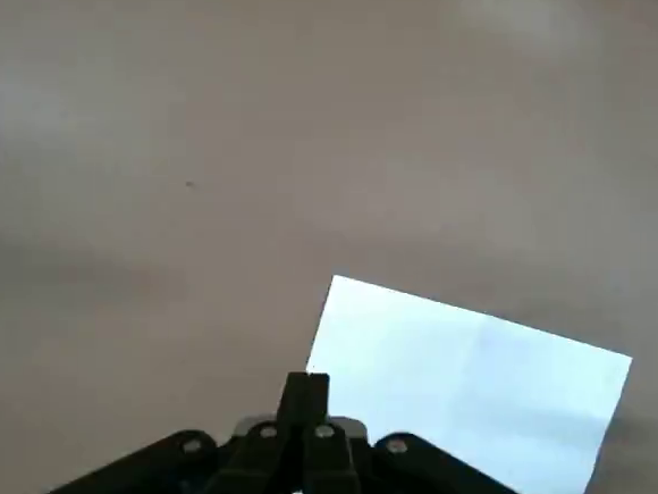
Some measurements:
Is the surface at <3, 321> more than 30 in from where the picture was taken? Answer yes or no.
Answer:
No.
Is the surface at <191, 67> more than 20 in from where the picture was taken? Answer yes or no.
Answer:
No.
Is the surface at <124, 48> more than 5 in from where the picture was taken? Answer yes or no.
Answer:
Yes.
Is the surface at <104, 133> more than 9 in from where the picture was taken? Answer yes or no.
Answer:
Yes.
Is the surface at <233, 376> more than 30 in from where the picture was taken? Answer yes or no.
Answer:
No.
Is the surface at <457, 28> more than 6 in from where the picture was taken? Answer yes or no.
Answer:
Yes.
